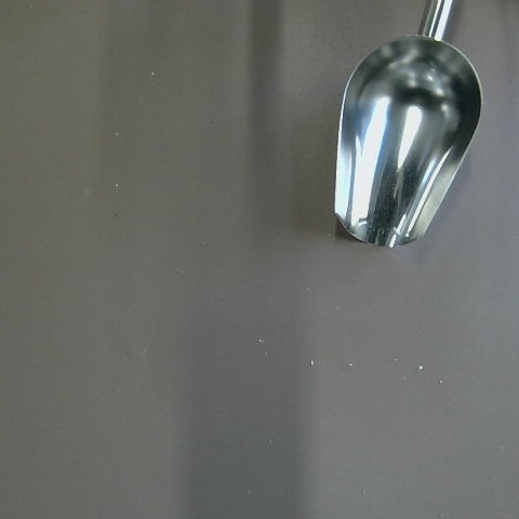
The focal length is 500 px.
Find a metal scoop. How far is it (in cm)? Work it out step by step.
Position in the image: (413, 96)
Edges: (341, 109), (472, 133)
Size in the image = √((472 - 341)² + (133 - 109)²) = 133 px
Real size ≈ 9.3 cm
Depth = focal length × real size / size in the image = 500 × 9.3 / 133 = 35.0 cm
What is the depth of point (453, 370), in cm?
36.8
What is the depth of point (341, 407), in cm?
37.1
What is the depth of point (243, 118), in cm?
39.5
